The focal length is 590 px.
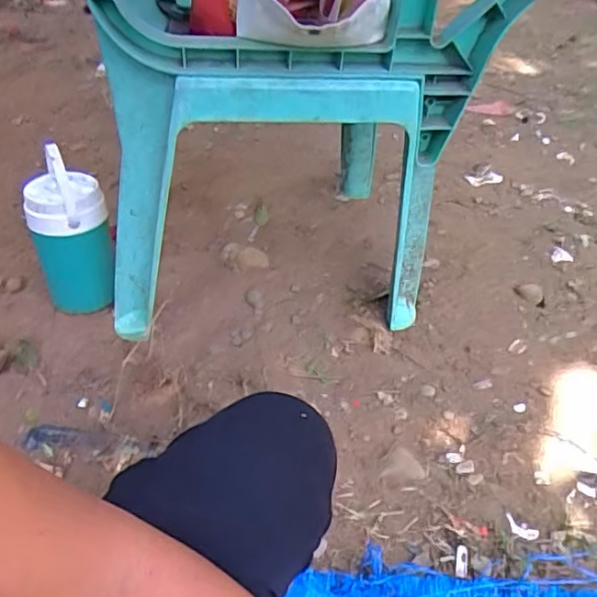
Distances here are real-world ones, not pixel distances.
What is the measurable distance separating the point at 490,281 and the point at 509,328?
11.3 centimetres

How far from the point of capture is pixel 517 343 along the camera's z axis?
3.208 feet

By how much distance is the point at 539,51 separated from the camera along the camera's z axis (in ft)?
7.509

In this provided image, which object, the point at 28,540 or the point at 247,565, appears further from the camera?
the point at 247,565

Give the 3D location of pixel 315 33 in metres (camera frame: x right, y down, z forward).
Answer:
(0.018, -0.286, 0.638)

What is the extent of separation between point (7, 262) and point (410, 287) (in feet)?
2.399

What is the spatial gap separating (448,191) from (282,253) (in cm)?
45.4

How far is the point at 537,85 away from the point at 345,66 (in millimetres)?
1637

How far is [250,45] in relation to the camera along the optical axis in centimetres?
69.0

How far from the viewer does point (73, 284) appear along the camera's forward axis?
3.155ft

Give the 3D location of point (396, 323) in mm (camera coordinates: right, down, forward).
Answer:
(160, 41, 968)

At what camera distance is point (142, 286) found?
2.943 ft

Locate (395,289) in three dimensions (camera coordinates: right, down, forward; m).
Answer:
(0.155, -0.014, 0.944)

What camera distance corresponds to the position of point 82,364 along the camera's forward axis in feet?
2.881

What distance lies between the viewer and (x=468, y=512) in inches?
28.82

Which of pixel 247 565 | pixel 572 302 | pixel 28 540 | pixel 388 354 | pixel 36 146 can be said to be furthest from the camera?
pixel 36 146

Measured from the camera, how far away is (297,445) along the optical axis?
458 millimetres

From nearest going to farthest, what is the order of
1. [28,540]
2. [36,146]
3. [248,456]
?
[28,540] < [248,456] < [36,146]

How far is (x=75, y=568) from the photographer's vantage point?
304 millimetres

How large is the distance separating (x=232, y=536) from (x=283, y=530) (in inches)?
1.39

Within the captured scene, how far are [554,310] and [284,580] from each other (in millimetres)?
804

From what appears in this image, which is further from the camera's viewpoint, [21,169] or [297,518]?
[21,169]

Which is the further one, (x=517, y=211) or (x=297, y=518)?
(x=517, y=211)
